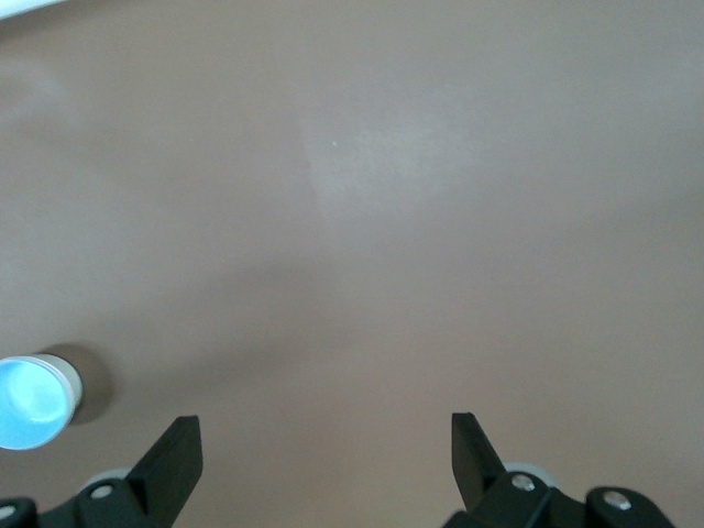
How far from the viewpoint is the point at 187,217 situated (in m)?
0.593

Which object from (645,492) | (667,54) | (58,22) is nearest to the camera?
(58,22)

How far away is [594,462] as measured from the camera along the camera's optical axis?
2.276 feet

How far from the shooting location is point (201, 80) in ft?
1.874

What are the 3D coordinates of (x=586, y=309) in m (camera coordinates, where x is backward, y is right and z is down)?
(-0.658, 0.361, 0.068)

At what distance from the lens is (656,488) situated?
710 millimetres

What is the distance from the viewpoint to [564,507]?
101mm

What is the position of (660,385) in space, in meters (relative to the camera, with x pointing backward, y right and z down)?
(-0.686, 0.497, 0.195)

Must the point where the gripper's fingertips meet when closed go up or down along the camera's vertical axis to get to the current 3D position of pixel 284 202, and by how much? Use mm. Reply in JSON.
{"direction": "up", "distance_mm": 148}

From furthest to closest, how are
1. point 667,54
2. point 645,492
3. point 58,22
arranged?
1. point 645,492
2. point 667,54
3. point 58,22

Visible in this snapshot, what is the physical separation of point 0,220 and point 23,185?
0.058 meters

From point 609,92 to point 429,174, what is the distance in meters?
0.294

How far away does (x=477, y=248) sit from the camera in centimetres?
63.2

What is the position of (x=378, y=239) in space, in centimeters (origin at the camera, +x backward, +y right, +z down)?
(-61.8, 3.5, -3.8)

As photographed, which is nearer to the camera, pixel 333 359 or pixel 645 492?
pixel 333 359

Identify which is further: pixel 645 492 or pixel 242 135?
pixel 645 492

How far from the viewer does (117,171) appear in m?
0.578

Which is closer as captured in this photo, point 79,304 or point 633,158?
point 79,304

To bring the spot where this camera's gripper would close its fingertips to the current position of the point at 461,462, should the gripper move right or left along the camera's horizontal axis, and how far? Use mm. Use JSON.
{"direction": "right", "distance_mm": 46}

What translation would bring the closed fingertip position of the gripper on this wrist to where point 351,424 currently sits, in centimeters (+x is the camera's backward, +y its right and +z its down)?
(-48.8, 0.6, 18.3)

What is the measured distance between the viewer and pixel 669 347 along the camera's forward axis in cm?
67.8

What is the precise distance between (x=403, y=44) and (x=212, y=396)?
1.885 ft

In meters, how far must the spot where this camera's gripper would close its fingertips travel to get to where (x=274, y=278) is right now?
0.464

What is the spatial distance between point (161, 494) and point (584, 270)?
2.204ft

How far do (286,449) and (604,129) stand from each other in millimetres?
678

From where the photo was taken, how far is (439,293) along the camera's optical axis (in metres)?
0.635

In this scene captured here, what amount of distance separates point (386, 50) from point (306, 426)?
55.9 centimetres
